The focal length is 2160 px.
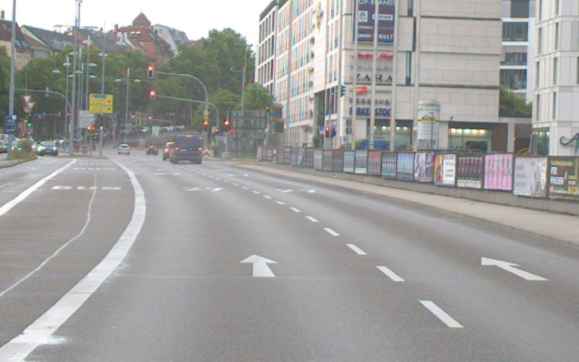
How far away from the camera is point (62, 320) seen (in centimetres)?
1922

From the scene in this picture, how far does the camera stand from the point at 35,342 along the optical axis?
56.5ft

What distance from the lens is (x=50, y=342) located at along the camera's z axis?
17.2 m

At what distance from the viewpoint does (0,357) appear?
15857mm

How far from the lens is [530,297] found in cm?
2284

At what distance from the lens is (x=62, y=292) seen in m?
22.9
